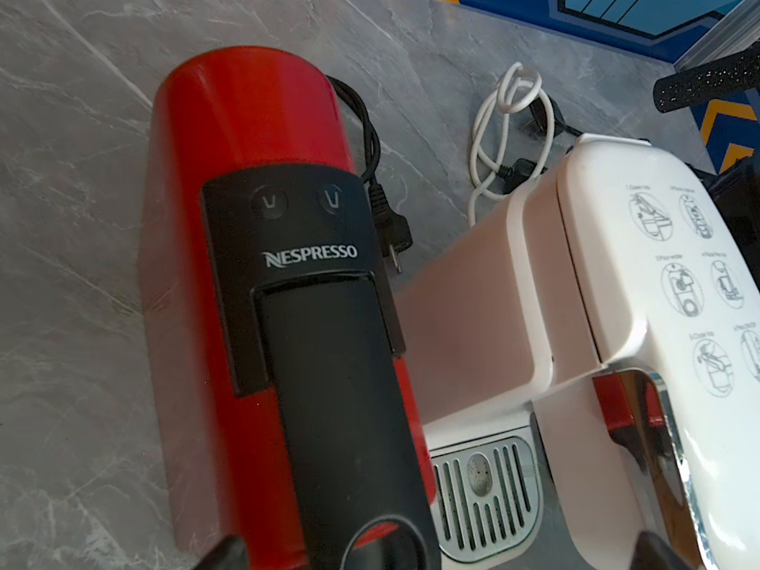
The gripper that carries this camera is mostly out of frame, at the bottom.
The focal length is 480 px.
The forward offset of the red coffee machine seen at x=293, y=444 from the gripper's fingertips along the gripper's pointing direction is 5.3 centimeters.
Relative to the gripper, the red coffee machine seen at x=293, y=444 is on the left.
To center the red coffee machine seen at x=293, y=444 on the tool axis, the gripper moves 4.7 centimeters left and 2.3 centimeters down.
